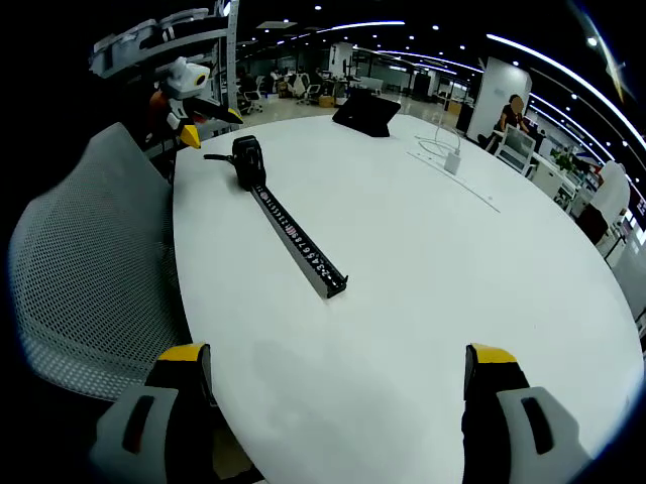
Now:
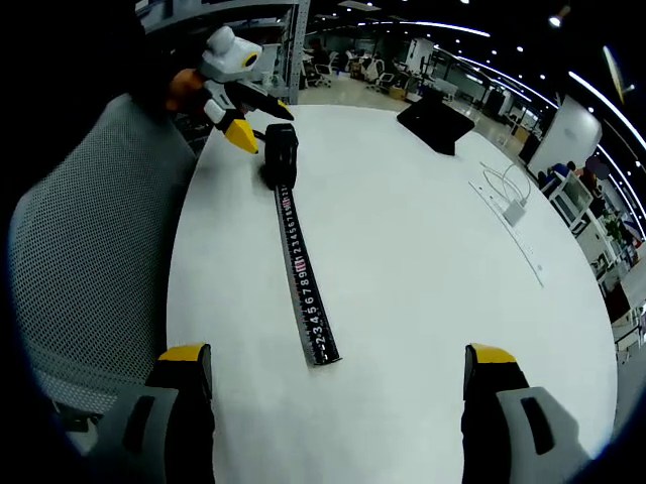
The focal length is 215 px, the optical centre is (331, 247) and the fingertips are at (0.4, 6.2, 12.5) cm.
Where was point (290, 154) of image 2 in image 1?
[258, 157]
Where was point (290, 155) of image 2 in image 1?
[258, 158]
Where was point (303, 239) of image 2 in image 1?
[292, 218]
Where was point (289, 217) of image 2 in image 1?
[270, 203]
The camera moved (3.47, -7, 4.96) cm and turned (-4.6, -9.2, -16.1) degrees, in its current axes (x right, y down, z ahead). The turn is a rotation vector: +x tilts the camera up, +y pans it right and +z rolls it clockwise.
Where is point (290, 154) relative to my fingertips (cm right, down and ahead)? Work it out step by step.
Same point in image 1: (258, 157)
Lens distortion: too large to triangulate
Estimated depth ≈ 26.9 cm
Right of the camera ≈ -5.6 cm
Down from the camera ≈ -12.6 cm
Offset = (right, down, depth) - fingertips = (-5.6, -12.6, 26.9) - (0.4, 6.2, 12.5) = (-6.0, -18.8, 14.4) cm
If I closed now, would that point be between the fingertips? no
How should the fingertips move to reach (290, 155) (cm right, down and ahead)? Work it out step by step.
Same point in image 1: (258, 158)
Lens distortion: too large to triangulate
Estimated depth ≈ 26.9 cm
Right of the camera ≈ -5.5 cm
Down from the camera ≈ -12.4 cm
Offset = (right, down, depth) - fingertips = (-5.5, -12.4, 26.9) - (0.4, 6.2, 12.5) = (-5.9, -18.6, 14.4) cm
If I closed now, would that point be between the fingertips? no
